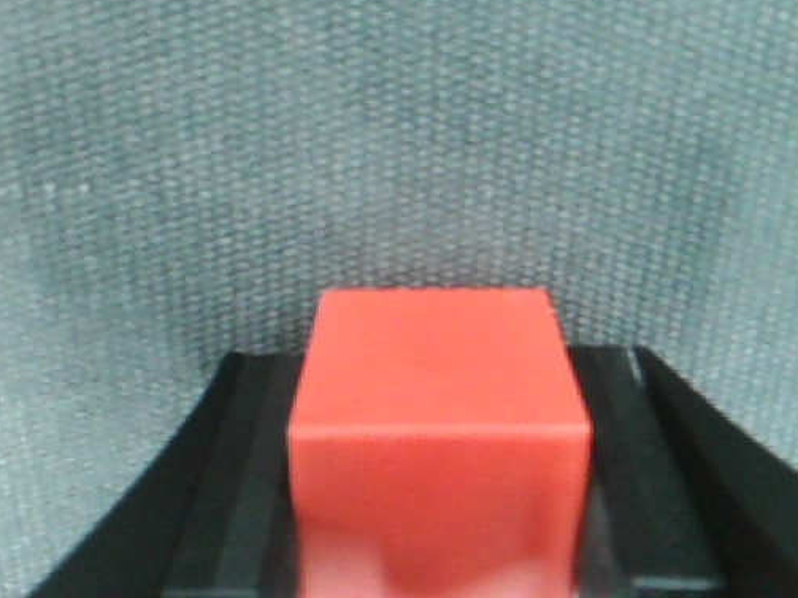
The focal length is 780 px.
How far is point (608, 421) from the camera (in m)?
0.098
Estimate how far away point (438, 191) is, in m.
0.112
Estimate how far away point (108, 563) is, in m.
0.073
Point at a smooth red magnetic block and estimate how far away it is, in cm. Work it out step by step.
Location: (443, 432)
Endpoints: (289, 443), (590, 443)
Span in pixels = 590 − 289 = 301 px
Actual span ≈ 3.2 cm
Distance = focal length × actual span ÷ span in pixels = 780 × 3.2 ÷ 301 = 8.3 cm
